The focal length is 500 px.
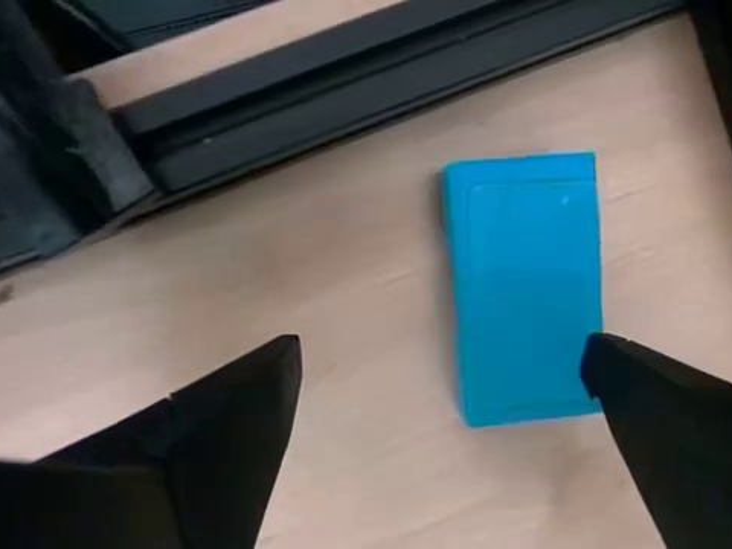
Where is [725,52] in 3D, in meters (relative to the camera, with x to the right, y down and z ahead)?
(0.089, -0.055, 0.114)

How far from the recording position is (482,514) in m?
0.13

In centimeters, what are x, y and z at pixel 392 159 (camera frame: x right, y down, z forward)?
(0.7, -2.7, 11.8)

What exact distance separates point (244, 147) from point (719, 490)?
4.10 inches

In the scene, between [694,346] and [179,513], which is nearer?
[179,513]

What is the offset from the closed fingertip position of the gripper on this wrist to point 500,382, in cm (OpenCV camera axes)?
(1.2, 0.8, 0.8)

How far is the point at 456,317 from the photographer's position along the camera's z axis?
0.12m

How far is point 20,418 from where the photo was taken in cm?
12.2

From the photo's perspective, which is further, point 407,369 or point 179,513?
point 407,369

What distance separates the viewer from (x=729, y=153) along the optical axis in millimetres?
119

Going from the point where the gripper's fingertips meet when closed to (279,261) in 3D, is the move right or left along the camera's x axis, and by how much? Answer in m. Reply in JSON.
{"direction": "left", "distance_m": 0.040}

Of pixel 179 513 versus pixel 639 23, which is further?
pixel 639 23

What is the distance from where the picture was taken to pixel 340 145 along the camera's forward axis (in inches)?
4.62

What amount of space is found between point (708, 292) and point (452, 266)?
70mm

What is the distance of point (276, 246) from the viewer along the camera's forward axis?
0.391 ft

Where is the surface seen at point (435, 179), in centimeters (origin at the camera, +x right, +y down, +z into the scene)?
(1.7, -2.3, 11.8)

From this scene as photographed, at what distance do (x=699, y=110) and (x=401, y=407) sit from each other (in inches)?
4.19

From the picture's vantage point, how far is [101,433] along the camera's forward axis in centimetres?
6.7

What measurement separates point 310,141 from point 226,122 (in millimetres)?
18

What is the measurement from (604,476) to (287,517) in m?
0.08

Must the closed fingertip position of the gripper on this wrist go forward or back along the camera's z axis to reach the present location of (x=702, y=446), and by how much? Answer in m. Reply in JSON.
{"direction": "back", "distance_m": 0.038}

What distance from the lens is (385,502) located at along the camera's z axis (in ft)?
0.41

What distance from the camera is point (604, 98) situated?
117mm

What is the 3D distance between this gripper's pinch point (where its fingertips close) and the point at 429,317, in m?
0.02

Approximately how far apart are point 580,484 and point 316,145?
109 millimetres
